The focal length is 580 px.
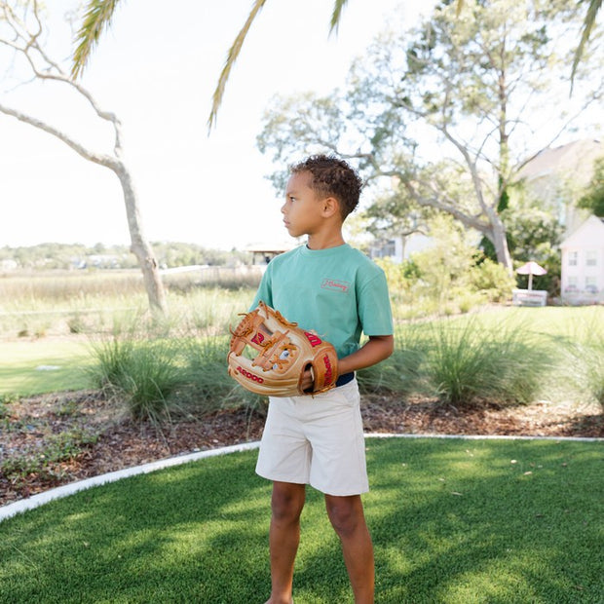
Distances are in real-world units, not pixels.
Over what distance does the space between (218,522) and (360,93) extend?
23.8 metres

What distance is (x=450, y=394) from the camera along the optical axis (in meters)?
5.41

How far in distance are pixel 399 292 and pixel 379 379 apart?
9894 millimetres

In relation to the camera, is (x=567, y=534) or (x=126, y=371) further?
(x=126, y=371)

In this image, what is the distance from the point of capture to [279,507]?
2061 millimetres

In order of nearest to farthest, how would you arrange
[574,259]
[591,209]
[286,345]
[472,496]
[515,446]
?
[286,345] → [472,496] → [515,446] → [574,259] → [591,209]

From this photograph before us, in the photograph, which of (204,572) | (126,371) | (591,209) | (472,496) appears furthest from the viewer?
(591,209)

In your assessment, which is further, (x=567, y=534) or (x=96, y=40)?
(x=96, y=40)

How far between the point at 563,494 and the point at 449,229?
16.2 m

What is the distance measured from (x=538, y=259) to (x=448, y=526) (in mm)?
22864

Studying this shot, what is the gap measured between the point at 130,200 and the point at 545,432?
31.6 ft

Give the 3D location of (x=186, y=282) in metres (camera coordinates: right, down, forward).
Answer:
(-3.70, -0.64, 18.62)

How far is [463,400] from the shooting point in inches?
215

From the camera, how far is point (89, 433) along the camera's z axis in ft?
14.6

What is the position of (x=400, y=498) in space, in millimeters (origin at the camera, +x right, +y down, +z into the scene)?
(562, 1115, 3297)

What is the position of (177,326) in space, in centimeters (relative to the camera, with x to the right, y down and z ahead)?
(-160, 32, 747)

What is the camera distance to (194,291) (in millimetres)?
12898

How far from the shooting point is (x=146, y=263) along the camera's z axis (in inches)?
477

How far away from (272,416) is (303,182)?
83 cm

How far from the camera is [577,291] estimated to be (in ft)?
67.1

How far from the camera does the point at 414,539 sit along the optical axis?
2777mm

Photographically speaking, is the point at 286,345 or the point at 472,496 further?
the point at 472,496

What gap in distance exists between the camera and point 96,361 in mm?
5523
